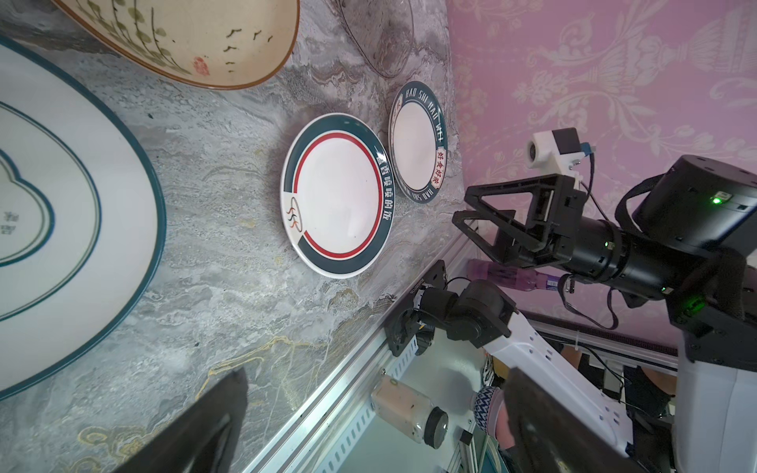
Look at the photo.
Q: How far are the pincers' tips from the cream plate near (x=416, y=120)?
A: 42.4 cm
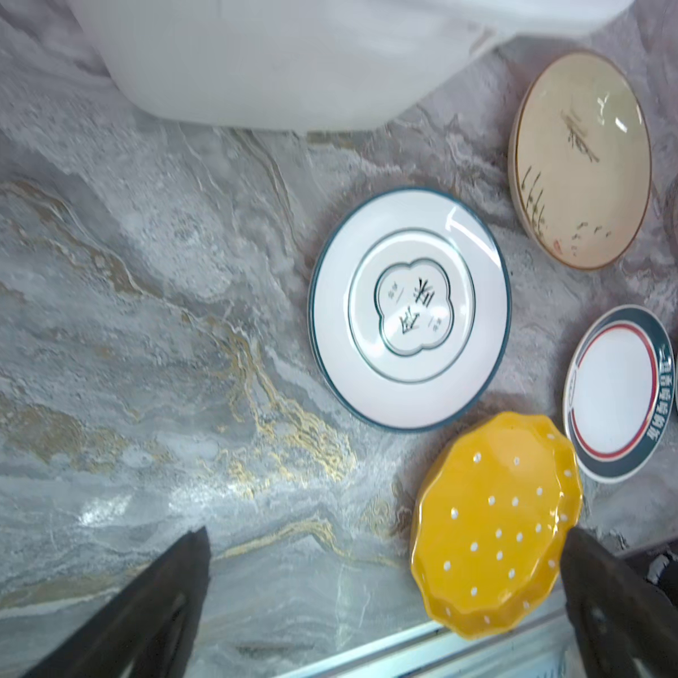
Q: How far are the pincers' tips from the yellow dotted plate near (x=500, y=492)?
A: 30.9 cm
